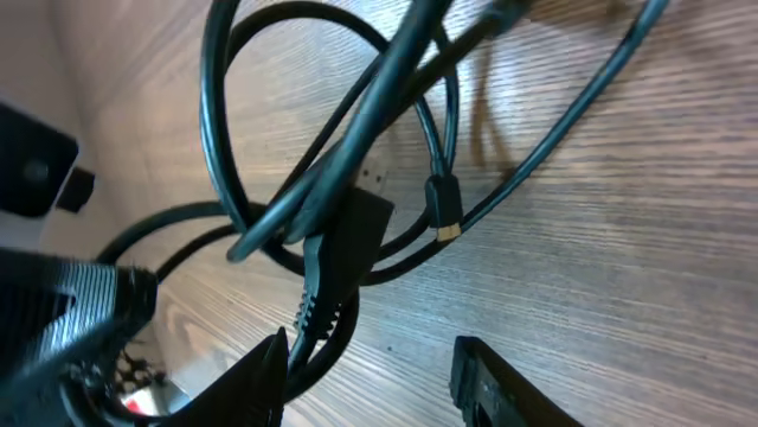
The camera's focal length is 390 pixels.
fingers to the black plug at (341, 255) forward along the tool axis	1.2 centimeters
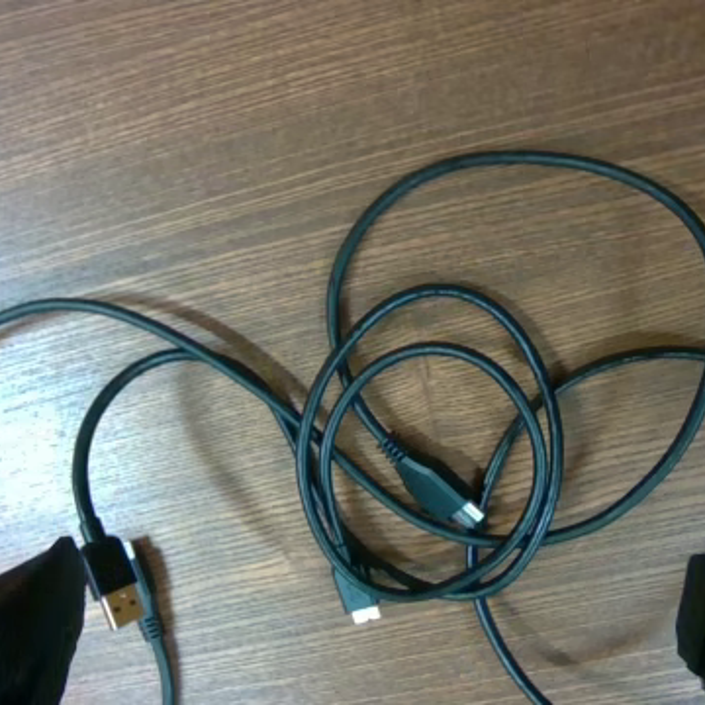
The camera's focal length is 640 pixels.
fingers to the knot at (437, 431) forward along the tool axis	16.4 centimeters
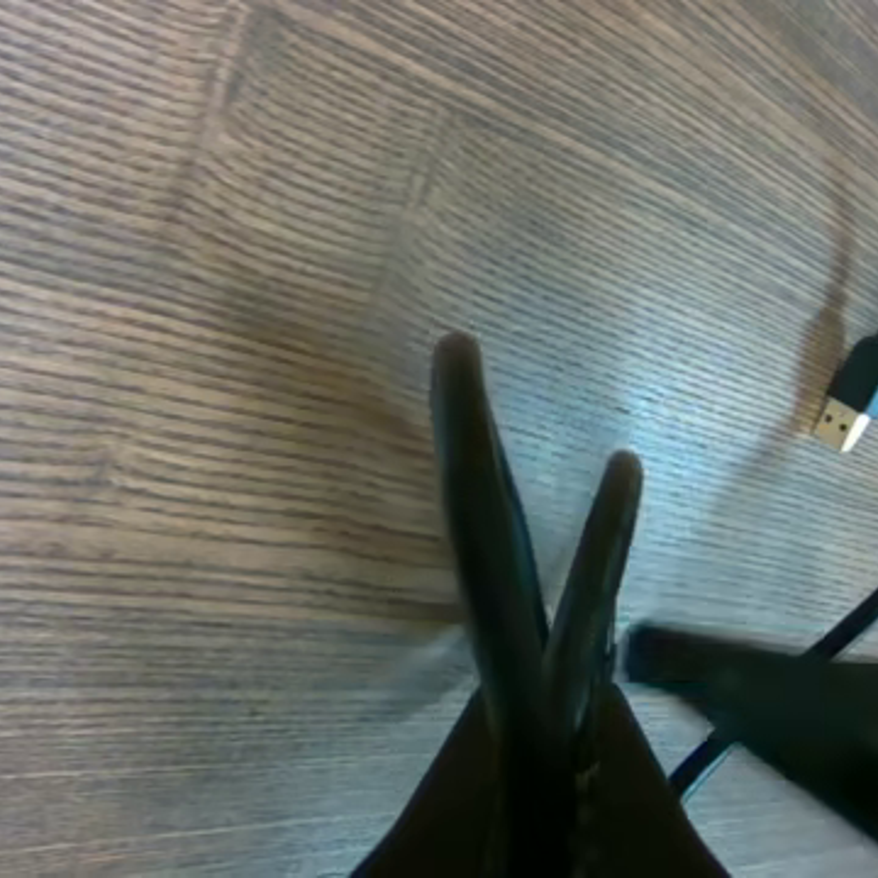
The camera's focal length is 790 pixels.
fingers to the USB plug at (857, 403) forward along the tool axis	13.9 centimeters
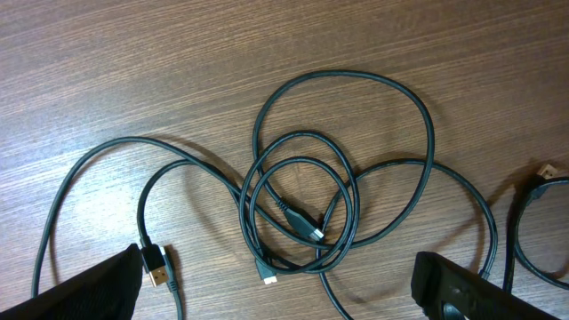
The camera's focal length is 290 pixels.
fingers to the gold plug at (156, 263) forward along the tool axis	13.4 centimeters
